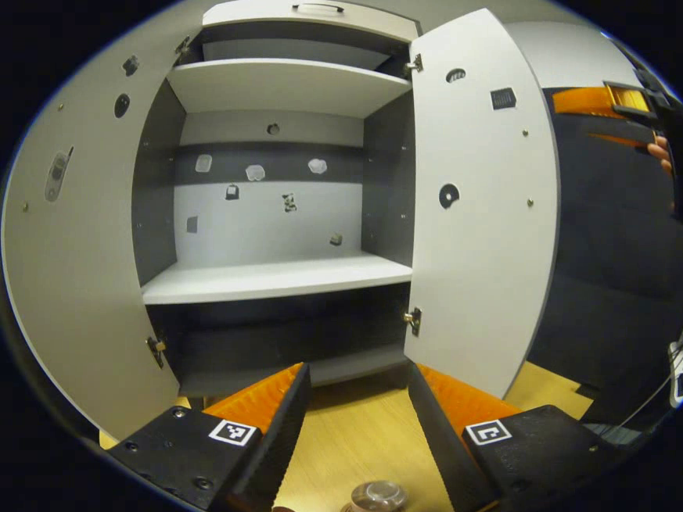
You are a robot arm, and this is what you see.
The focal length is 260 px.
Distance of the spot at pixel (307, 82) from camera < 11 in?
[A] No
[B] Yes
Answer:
[A]
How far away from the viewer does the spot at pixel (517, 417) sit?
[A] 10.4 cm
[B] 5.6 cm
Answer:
[B]
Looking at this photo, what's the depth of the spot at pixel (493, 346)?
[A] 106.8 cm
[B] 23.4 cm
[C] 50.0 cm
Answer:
[B]
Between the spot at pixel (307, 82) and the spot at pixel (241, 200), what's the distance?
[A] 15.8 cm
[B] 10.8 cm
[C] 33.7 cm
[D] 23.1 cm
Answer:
[C]
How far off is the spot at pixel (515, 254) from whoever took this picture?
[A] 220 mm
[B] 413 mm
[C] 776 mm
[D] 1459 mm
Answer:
[A]
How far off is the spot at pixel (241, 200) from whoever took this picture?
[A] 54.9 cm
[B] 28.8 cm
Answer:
[A]
